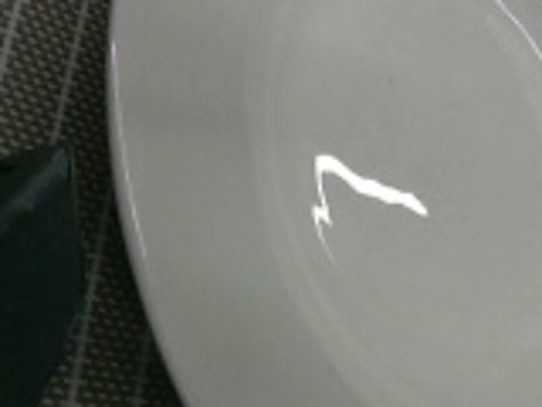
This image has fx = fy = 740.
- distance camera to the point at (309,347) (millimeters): 138
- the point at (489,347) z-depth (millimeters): 194
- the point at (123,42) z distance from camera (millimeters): 118
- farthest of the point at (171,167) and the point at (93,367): point at (93,367)
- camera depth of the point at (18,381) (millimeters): 81
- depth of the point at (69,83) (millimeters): 148
